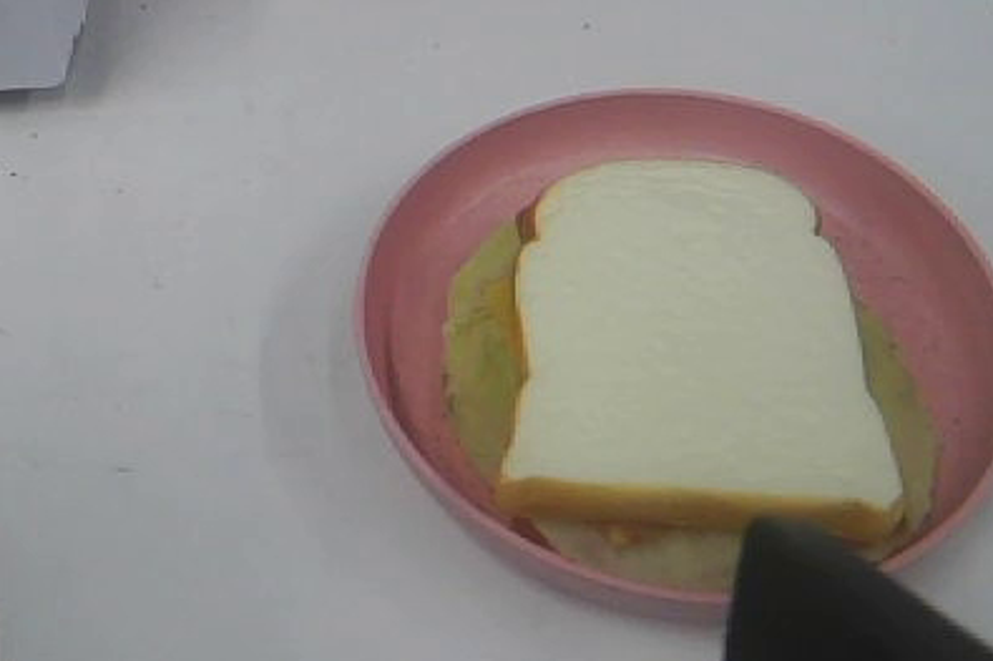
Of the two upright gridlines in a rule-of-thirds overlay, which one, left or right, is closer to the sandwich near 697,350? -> right
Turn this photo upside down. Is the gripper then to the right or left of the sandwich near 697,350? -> right
